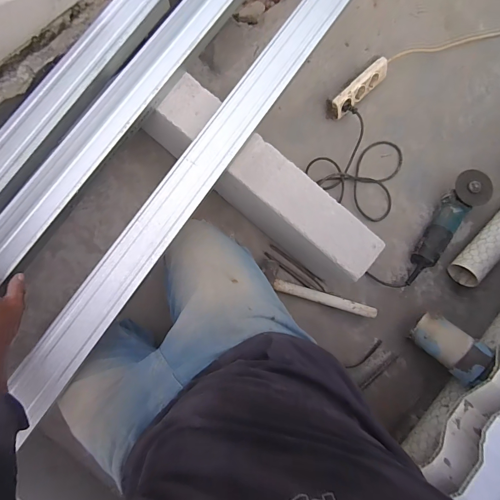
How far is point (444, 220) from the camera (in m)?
0.850
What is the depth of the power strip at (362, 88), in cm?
92.1
